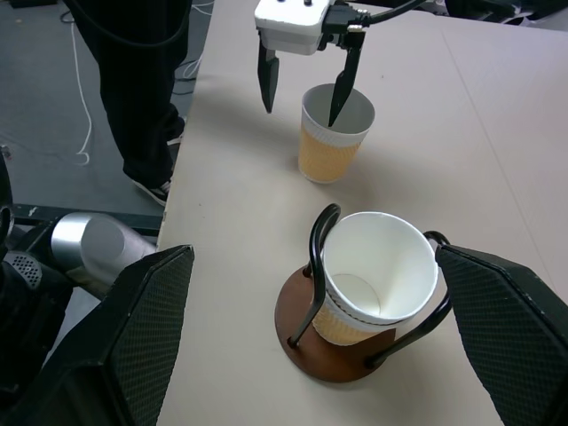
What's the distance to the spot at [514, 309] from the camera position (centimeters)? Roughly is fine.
7
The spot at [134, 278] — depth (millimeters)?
76
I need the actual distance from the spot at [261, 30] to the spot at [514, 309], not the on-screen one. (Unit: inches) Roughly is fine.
10
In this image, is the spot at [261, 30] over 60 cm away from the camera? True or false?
False.
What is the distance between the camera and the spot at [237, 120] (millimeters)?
431
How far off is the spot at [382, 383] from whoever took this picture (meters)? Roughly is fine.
0.28
